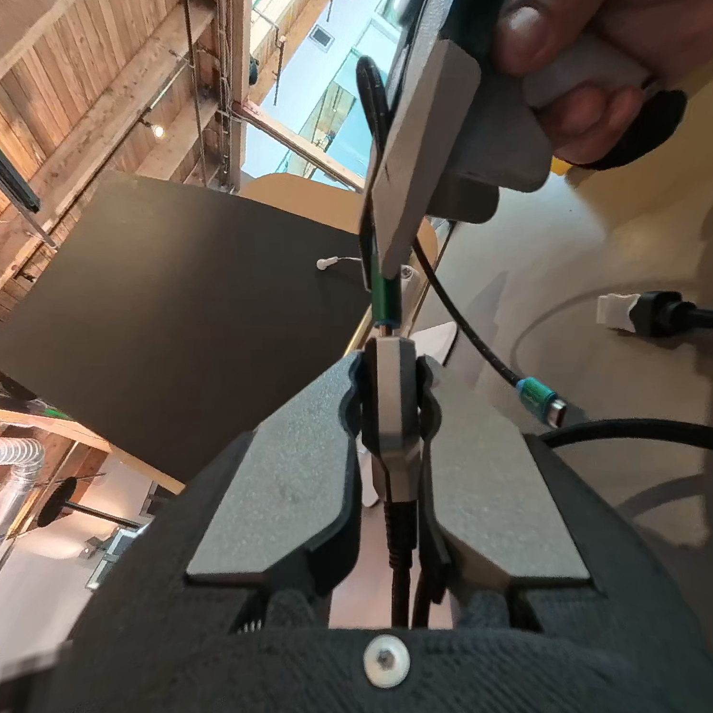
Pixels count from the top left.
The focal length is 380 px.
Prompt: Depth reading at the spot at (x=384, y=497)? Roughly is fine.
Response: It's roughly 12 centimetres from the lens.

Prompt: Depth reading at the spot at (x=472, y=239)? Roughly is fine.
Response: It's roughly 54 centimetres from the lens.

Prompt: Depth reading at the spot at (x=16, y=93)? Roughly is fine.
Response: It's roughly 336 centimetres from the lens.

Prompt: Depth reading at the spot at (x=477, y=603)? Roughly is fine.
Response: It's roughly 5 centimetres from the lens.

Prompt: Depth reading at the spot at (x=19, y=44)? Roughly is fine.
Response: It's roughly 286 centimetres from the lens.

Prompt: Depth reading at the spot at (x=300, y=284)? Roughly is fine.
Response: It's roughly 40 centimetres from the lens.

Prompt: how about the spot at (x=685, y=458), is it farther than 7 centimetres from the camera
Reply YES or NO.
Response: YES

